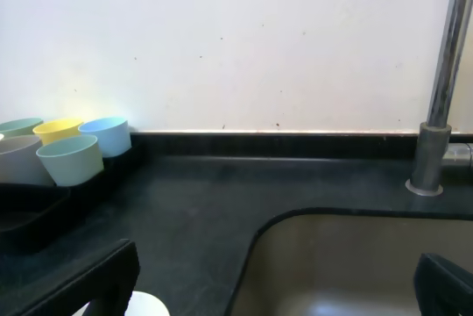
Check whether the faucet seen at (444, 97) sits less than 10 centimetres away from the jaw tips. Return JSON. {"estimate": false}
